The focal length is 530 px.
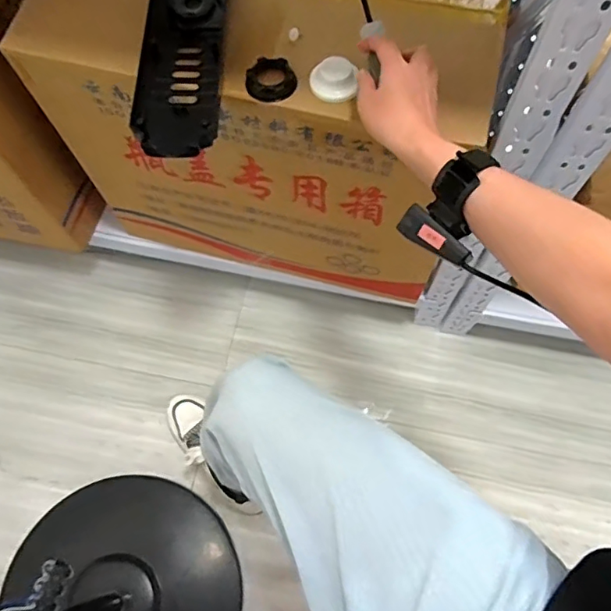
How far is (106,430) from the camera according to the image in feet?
3.490

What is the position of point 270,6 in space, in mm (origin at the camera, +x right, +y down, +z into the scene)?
(-43, -367, 656)

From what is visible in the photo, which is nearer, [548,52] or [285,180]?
[548,52]

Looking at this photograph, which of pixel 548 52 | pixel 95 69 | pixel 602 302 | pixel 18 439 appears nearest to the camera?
pixel 602 302

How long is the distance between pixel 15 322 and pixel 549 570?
1126mm

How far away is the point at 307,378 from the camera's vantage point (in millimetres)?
1105

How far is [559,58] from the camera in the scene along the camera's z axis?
0.472 m

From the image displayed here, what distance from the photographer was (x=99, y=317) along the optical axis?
116.3cm

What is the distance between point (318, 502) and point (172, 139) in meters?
0.397

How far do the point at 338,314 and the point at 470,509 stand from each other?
0.693 m

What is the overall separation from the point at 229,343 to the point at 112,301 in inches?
11.02

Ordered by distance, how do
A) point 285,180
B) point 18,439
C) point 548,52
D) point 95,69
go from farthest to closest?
point 18,439 > point 285,180 > point 95,69 > point 548,52

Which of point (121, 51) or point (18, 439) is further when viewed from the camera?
point (18, 439)

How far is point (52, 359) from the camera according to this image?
1132 millimetres

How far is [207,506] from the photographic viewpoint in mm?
997

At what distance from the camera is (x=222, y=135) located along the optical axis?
2.254 ft

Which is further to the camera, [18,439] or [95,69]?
[18,439]

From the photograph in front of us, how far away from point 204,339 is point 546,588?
0.826 metres

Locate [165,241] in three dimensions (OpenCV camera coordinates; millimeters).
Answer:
(-279, -128, 1070)

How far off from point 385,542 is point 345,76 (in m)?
0.473

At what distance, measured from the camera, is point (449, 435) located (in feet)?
3.404

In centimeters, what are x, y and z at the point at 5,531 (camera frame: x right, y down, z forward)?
(-55.6, 41.9, 100.1)

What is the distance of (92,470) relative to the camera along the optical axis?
1.033 metres
